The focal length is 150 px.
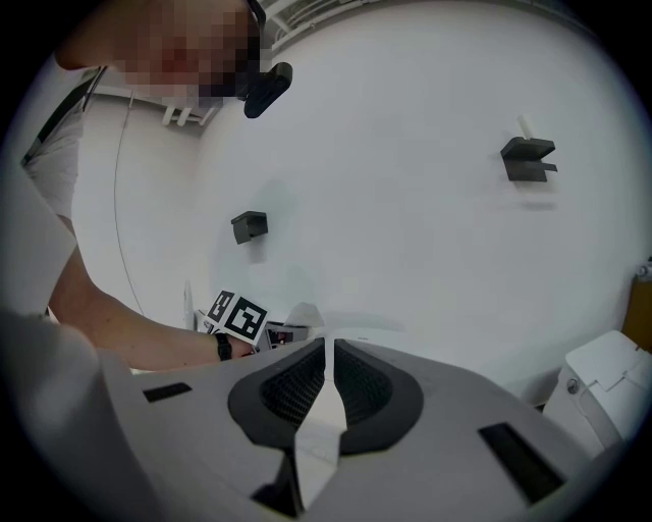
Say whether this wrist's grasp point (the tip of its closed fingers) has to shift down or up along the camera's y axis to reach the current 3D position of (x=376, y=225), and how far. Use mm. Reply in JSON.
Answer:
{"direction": "up", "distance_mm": 178}

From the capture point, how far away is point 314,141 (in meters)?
0.582

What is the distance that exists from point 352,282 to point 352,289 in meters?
0.024

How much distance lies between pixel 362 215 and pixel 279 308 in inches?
24.90

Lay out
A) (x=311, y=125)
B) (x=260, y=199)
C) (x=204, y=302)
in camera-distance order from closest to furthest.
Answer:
1. (x=311, y=125)
2. (x=260, y=199)
3. (x=204, y=302)

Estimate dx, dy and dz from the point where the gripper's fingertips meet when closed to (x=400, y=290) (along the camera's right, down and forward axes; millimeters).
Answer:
(253, 43, 384)

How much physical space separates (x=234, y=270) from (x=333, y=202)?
85.4cm

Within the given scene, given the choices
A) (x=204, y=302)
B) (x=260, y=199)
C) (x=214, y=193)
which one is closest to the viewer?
(x=260, y=199)

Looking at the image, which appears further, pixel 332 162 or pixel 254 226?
pixel 254 226

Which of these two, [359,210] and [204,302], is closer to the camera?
[359,210]

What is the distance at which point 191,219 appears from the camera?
140.9 centimetres

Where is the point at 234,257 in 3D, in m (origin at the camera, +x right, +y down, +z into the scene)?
(-0.655, -0.031, 0.969)

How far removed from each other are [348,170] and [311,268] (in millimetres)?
427

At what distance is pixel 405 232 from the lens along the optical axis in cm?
46.4

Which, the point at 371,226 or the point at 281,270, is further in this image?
the point at 281,270

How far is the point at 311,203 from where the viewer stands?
62.6 centimetres

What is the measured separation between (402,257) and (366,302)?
0.211 m

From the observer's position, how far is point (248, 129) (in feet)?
2.627

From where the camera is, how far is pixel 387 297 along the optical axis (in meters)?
0.515

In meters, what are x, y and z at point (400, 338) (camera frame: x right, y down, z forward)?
(0.265, 0.284, 0.500)

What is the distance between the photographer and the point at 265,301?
854 millimetres

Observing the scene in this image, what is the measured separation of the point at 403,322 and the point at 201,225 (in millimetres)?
1810

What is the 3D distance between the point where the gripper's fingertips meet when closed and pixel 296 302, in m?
0.655

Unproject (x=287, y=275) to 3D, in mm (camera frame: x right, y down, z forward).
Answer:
(-202, 69, 737)

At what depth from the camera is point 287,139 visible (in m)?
0.649

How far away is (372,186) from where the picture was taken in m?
0.497

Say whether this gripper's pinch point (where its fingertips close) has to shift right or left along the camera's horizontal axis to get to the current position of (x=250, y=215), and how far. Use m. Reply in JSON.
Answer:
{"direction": "left", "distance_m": 0.384}
